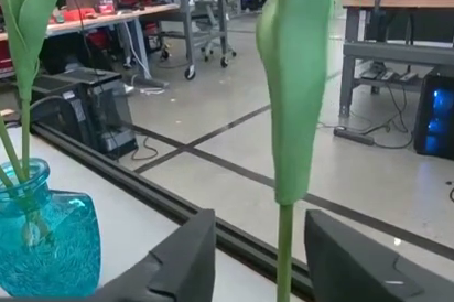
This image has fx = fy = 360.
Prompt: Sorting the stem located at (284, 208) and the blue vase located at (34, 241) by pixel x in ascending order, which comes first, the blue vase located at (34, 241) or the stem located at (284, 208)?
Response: the blue vase

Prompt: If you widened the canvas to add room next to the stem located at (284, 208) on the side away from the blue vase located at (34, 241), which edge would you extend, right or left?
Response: right

